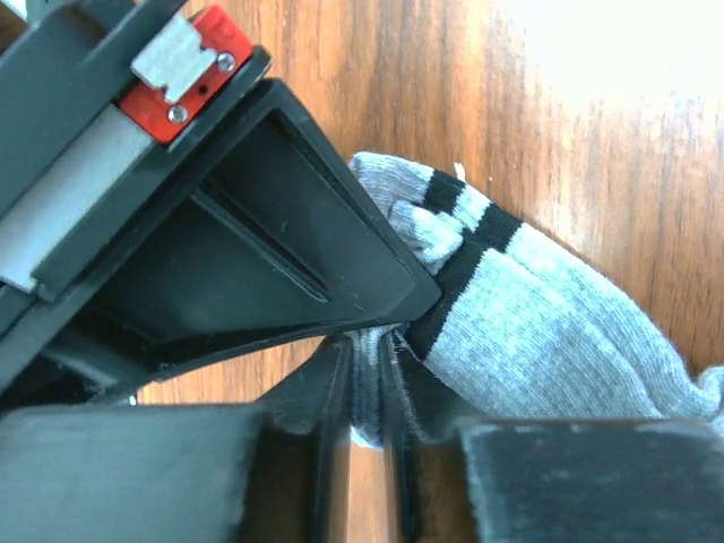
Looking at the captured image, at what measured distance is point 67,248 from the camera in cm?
6.2

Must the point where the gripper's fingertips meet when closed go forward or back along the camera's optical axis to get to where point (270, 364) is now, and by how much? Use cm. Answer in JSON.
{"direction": "forward", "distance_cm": 5.0}

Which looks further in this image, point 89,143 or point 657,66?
point 657,66

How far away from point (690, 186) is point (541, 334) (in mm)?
48

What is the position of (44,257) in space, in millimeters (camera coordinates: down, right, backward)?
(-3, -46, -62)

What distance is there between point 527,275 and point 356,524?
0.123 m

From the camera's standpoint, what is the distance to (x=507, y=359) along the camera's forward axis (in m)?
0.125

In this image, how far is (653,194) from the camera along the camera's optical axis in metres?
0.101

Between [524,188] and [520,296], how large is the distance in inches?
1.15

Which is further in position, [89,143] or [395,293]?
[395,293]

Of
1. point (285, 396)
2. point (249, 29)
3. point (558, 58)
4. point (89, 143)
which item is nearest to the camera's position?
point (89, 143)

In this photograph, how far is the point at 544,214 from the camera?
0.385 ft

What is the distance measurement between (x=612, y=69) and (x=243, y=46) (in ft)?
0.284

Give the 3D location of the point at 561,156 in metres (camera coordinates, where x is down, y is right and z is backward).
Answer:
(-0.031, 0.049, -0.113)

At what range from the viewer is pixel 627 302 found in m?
0.106

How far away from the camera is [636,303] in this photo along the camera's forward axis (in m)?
0.106

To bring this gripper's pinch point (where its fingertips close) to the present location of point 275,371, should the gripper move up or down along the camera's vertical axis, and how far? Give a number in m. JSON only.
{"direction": "down", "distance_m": 0.023}

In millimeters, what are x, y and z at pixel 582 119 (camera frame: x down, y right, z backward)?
(-39, 52, -109)

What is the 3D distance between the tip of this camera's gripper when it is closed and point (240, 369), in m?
0.093

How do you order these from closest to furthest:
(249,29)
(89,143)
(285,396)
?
1. (89,143)
2. (285,396)
3. (249,29)

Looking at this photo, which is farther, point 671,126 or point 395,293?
point 395,293

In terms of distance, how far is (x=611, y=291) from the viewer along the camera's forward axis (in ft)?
0.353

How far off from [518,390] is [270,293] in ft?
0.241

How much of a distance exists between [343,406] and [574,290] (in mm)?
64

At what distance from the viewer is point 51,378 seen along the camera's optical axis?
0.090m

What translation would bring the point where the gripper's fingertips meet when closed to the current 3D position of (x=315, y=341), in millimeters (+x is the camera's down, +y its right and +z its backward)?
(7, -21, -29)

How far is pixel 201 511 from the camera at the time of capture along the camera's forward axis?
3.0 centimetres
